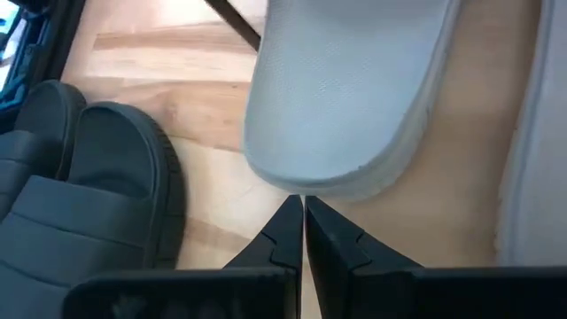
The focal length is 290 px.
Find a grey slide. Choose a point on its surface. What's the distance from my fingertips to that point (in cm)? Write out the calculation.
Where the fingertips would meet: at (310, 208), depth ≈ 10.9 cm
Grey slide: at (353, 53), depth ≈ 12.2 cm
Ahead = object depth − fingertip depth = 12.2 − 10.9 = 1.3 cm
Right of the fingertips ≈ 2.0 cm
Down from the fingertips ≈ -6.4 cm
Distance = √(ahead² + right² + down²) = √(1.3² + 2.0² + (-6.4)²) = 6.8 cm
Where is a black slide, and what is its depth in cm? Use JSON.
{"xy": [95, 224], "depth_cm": 15.1}
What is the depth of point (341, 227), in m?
0.08
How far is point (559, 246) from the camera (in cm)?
8.9
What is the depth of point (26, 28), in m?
0.31
